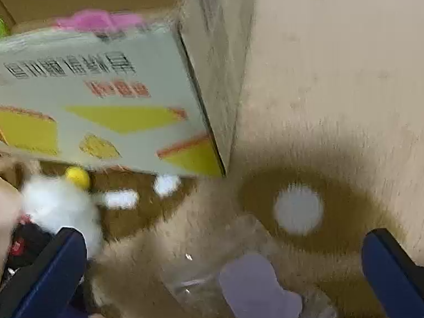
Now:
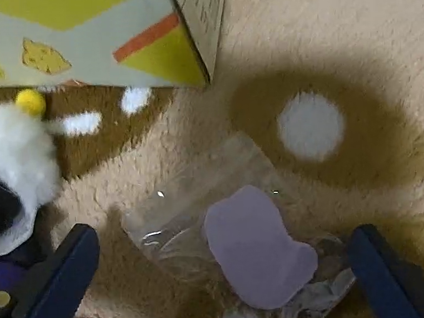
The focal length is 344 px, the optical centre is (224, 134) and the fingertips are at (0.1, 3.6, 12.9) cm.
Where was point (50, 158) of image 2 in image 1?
[97, 224]
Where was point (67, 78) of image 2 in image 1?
[113, 164]
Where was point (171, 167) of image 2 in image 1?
[194, 237]
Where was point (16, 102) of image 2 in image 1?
[67, 177]
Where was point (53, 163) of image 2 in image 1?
[98, 228]
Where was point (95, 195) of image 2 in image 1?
[132, 255]
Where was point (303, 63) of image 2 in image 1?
[295, 161]
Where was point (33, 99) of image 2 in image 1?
[81, 176]
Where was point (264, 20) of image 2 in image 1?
[267, 128]
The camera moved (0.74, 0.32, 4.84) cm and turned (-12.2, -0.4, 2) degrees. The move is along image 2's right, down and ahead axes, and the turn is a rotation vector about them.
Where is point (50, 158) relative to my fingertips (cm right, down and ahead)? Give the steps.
In image 1: (97, 224)
Lens distortion: too large to triangulate
Depth ≈ 13.6 cm
Right of the camera ≈ -7.5 cm
Down from the camera ≈ 1.1 cm
From the fingertips = (right, down, depth) − fingertips = (-7.5, 1.1, 13.6) − (0.1, 3.6, 12.9) = (-7.6, -2.5, 0.7) cm
Between the fingers? no
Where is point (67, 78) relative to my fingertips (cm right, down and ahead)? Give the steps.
In image 1: (113, 164)
Lens distortion: too large to triangulate
Depth ≈ 13.7 cm
Right of the camera ≈ -6.8 cm
Down from the camera ≈ -2.4 cm
From the fingertips = (right, down, depth) − fingertips = (-6.8, -2.4, 13.7) − (0.1, 3.6, 12.9) = (-6.9, -6.0, 0.8) cm
Between the fingers? no
